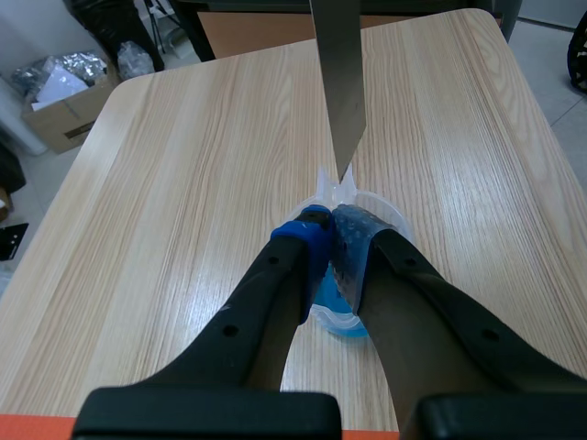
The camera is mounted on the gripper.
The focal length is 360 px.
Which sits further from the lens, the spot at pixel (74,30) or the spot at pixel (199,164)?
the spot at pixel (74,30)
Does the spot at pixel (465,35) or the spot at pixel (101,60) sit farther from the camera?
the spot at pixel (101,60)
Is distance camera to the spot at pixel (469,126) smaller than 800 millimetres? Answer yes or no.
yes
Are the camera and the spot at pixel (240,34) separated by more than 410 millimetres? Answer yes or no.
yes
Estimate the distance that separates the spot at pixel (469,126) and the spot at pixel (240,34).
703 millimetres
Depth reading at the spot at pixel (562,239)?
294 millimetres
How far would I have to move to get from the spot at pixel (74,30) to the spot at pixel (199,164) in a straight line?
2290 millimetres
